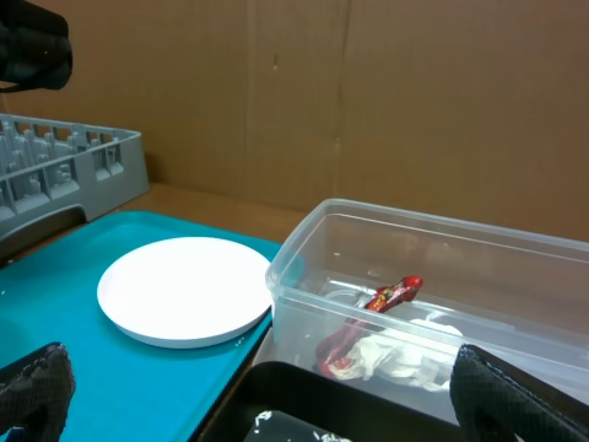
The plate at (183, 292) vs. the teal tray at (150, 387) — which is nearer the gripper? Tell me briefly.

Nearer: the teal tray

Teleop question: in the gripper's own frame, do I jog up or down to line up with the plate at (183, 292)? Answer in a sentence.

It's down in the gripper's frame.

